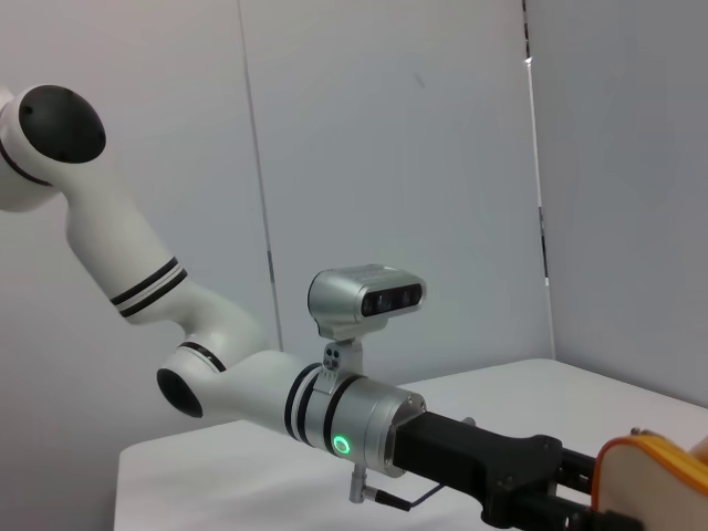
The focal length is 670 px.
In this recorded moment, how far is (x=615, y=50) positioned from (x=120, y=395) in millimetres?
725

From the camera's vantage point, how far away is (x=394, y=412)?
445 mm

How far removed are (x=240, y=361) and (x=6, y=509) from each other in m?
0.476

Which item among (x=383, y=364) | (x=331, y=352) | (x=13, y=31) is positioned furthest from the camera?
(x=383, y=364)

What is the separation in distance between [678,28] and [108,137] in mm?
646

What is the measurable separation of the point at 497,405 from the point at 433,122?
0.393 metres

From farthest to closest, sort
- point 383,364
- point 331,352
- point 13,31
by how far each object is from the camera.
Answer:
1. point 383,364
2. point 13,31
3. point 331,352

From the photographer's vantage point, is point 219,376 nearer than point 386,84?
Yes

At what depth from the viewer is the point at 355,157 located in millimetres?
900

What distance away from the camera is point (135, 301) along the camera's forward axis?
19.92 inches

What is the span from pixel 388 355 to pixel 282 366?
0.445m

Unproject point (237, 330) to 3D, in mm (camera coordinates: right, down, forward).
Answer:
(-99, 50, 534)

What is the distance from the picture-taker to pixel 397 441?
0.440 meters

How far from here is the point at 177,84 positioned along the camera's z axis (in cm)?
82.1

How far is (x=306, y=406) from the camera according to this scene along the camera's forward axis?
47.7cm

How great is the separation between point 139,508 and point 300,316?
328 millimetres

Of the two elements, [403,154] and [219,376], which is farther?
[403,154]

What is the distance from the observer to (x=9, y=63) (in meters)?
0.766

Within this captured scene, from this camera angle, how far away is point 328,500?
2.008 feet

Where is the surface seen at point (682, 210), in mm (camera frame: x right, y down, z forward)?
(349, -61, 737)

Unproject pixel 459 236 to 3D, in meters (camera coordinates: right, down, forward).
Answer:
(0.140, -0.044, 0.956)

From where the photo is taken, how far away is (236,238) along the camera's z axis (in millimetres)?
859
